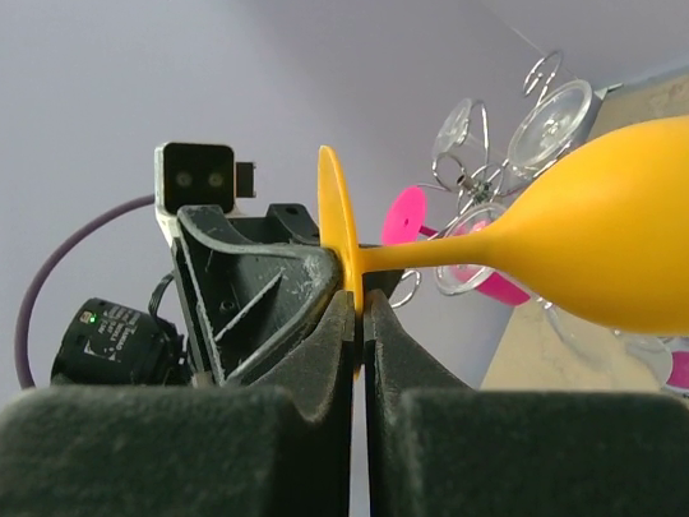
Operator: Using depth, how far is point x=64, y=100 from point x=579, y=229?
Robot: 73.7 cm.
Operator: From point x=508, y=324, how far is point x=72, y=216?
Robot: 68.2 cm.
Operator: How far would I have to move to get from point x=109, y=110 to point x=146, y=111 in a straight line?
Robot: 4.8 cm.
Operator: Does point x=72, y=216 fall at a range of less than 49 cm from the camera?
Robot: No.
Operator: Does point x=579, y=229 lie beyond 31 cm of the camera?
Robot: No.
Operator: Depth of point x=559, y=132 from the viewer?
Robot: 30.9 cm.
